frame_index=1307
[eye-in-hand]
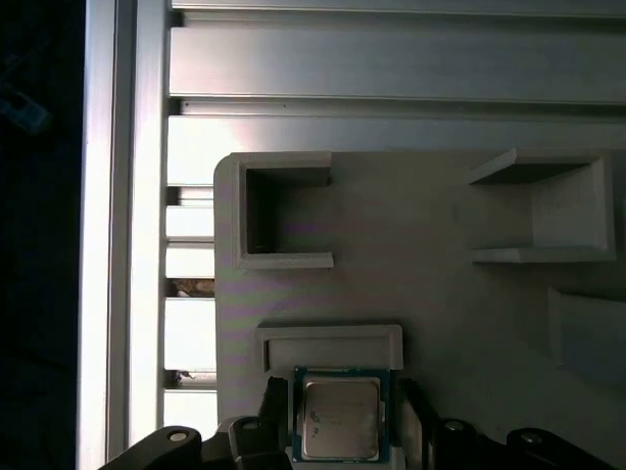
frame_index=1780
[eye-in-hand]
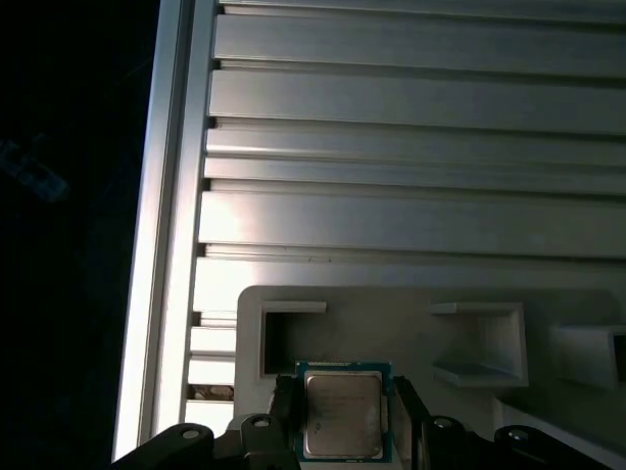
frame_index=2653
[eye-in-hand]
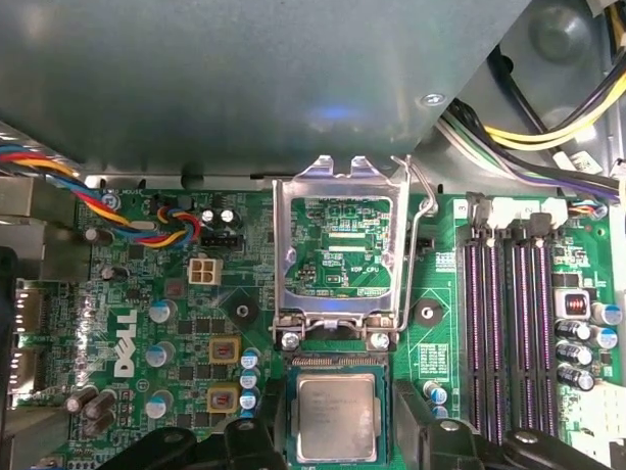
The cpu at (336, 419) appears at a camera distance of 15.2 cm.
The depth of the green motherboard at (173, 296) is 15.9 cm.
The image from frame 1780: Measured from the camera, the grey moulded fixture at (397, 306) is 22.8 cm away.
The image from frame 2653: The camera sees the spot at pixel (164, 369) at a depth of 15.9 cm.
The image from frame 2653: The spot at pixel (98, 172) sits 17.4 cm from the camera.
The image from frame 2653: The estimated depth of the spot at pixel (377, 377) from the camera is 15.7 cm.
